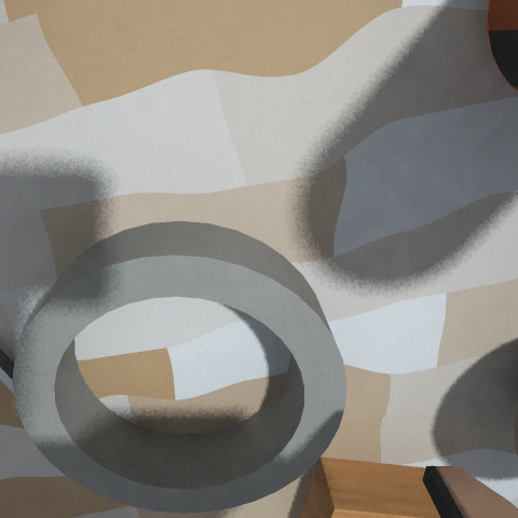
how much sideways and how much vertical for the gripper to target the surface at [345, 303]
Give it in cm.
right by 5, then up by 1
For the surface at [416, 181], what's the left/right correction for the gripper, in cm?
right by 7
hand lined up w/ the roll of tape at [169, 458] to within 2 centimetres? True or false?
false
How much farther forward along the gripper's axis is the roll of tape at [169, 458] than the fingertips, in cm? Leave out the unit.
5
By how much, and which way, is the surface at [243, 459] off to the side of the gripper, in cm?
right by 2
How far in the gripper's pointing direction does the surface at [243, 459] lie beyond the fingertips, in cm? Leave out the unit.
4
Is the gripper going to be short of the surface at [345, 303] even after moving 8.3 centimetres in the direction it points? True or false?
false
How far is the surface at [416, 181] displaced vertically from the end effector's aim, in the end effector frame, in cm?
up by 5
